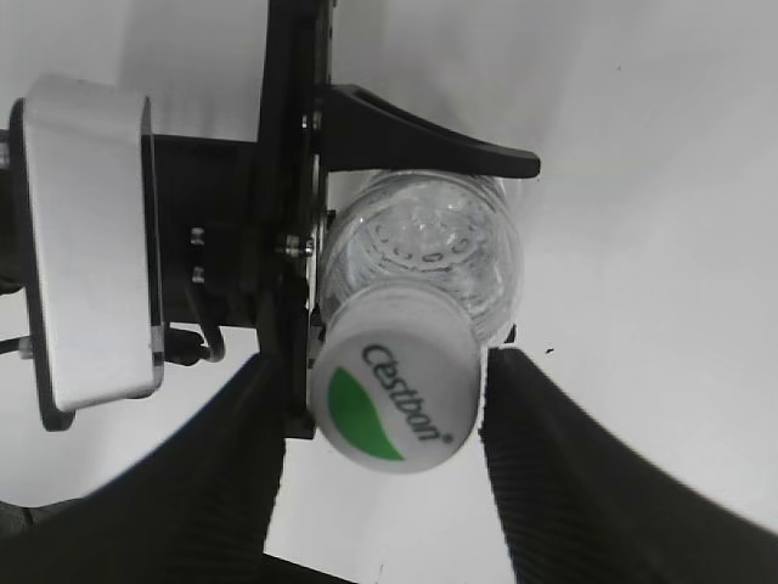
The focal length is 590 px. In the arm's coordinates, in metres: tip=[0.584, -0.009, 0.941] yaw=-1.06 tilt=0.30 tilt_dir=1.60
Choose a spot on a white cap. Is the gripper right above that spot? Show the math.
White cap: pixel (392, 393)
Going straight down, the gripper lands at: (386, 394)
Offset right in the picture ~ 0.005 m
Offset up in the picture ~ 0.009 m
Picture right, in the arm's axes = (cos(yaw), sin(yaw)) = (cos(-1.06), sin(-1.06)) = (0.489, -0.872)
Picture up, in the arm's axes = (-sin(yaw), cos(yaw)) = (0.872, 0.489)
Move = offset right * picture right + offset up * picture up = 0.005 * (0.489, -0.872) + 0.009 * (0.872, 0.489) = (0.010, 0.000) m
New position = tip + move = (0.584, -0.009) + (0.010, 0.000) = (0.594, -0.009) m
Distance to move = sqrt(0.010**2 + 0.000**2) = 0.010 m
Lined up (within 0.02 m)? 0.010 < 0.02, so yes
